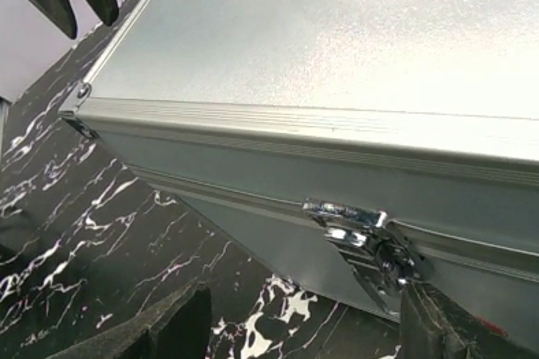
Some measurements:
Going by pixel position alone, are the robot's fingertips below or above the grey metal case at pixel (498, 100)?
Below.
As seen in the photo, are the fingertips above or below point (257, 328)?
Above.
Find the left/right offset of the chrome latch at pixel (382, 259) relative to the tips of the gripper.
Right: 2.2 cm.
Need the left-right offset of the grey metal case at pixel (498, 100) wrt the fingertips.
Right: 3.9 cm.
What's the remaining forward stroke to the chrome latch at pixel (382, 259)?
~0.8 cm.
